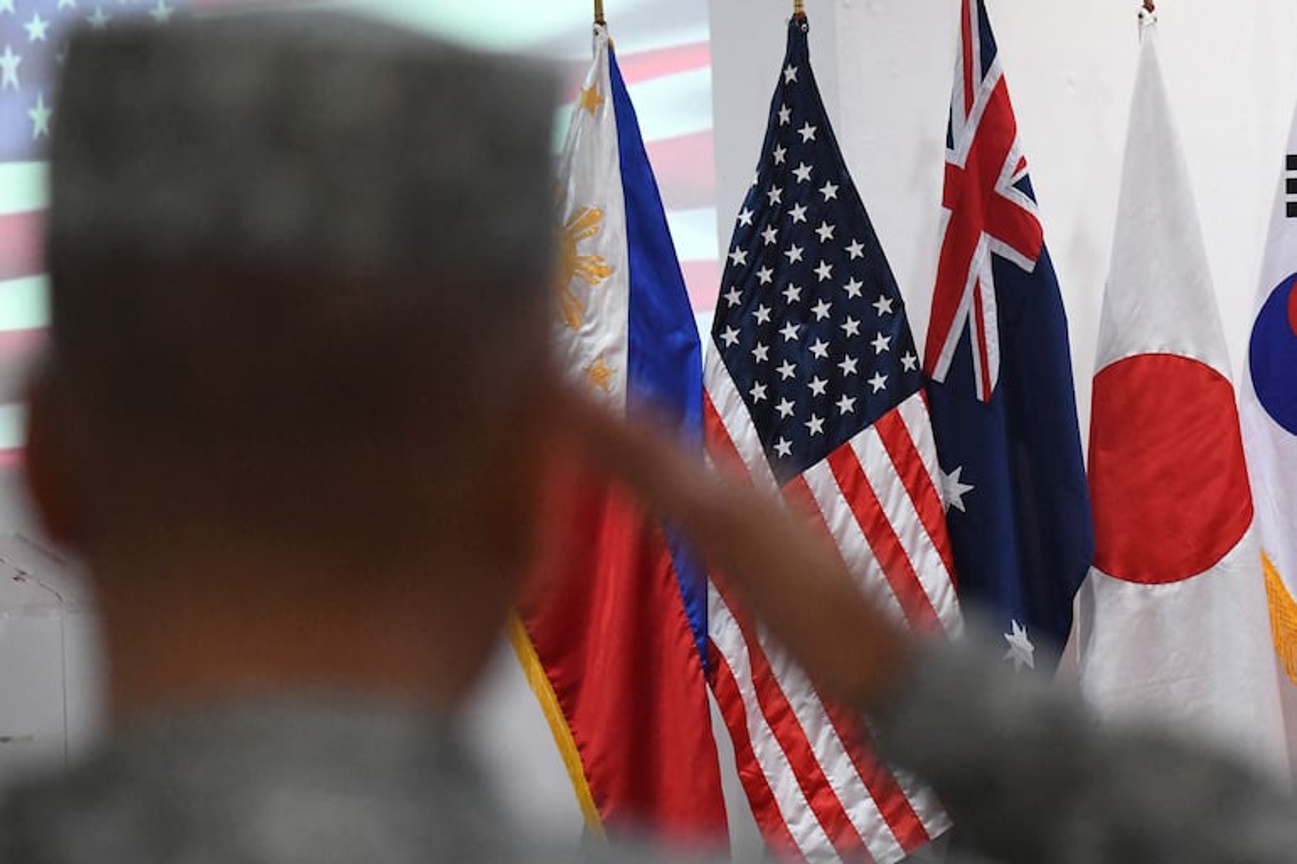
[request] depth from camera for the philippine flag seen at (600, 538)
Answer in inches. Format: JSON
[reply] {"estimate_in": 149.9}
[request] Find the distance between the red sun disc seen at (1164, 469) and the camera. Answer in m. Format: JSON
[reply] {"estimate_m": 3.883}
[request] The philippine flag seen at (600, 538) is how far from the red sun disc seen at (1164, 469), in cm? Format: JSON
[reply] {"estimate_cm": 91.7}
